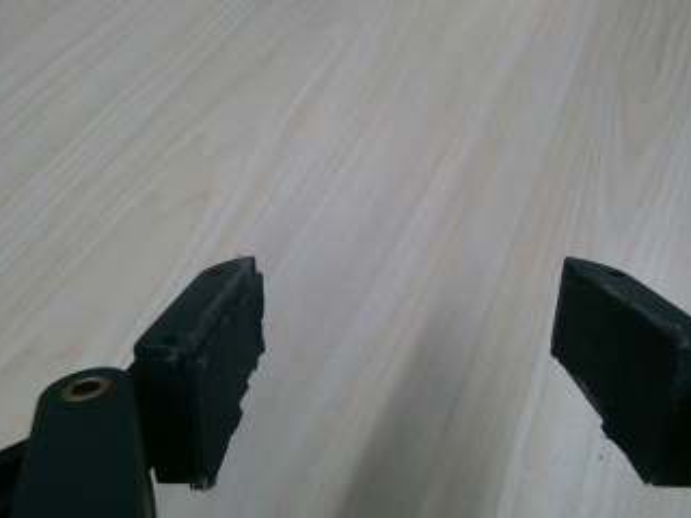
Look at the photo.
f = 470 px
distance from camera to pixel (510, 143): 21 cm
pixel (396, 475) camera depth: 15 cm
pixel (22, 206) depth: 21 cm
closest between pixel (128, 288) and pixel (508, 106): pixel (128, 288)
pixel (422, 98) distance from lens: 23 cm
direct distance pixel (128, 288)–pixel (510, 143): 18 cm
